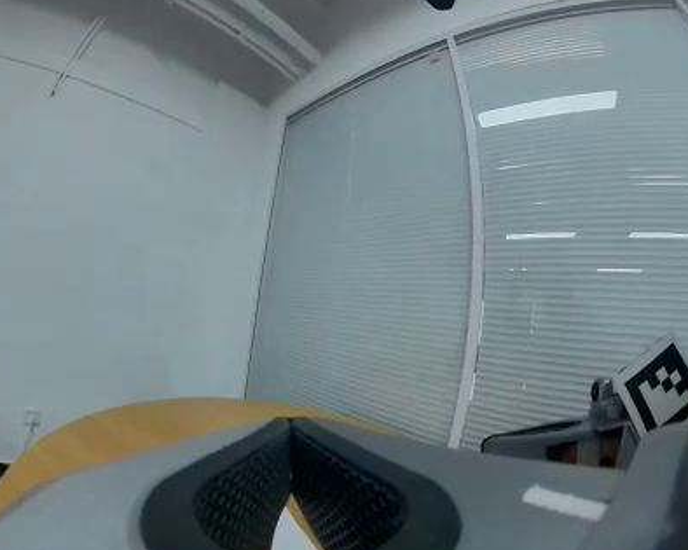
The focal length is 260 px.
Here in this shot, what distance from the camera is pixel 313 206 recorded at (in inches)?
53.93

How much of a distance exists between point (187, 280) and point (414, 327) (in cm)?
129.0

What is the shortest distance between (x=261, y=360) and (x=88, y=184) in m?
1.356

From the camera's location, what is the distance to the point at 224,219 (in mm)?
1632

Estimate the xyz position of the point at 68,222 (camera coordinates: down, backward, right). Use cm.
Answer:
(-29.2, -86.5, -133.7)

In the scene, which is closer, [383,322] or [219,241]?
[383,322]

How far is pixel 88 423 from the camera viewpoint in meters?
0.390

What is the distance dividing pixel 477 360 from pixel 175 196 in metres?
1.706

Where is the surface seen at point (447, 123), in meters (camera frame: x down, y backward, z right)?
(-0.628, -1.022, 0.448)

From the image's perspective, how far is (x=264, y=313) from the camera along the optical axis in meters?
1.410

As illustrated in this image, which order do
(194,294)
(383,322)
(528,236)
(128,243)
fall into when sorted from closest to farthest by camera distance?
(528,236) < (383,322) < (128,243) < (194,294)

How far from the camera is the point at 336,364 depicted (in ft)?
3.519

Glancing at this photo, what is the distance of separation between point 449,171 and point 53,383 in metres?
2.047

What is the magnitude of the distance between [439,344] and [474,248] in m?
0.334

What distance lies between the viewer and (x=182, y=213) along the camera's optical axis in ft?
4.557

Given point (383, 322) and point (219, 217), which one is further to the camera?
point (219, 217)

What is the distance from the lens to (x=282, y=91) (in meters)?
1.855

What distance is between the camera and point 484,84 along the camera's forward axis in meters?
0.935

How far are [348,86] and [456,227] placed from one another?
1.130 metres

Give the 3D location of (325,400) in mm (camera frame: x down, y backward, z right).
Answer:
(537, -1053, -65)

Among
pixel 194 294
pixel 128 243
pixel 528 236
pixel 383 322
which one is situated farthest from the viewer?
pixel 194 294

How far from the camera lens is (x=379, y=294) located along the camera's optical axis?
1040mm

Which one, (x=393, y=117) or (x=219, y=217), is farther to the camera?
(x=219, y=217)
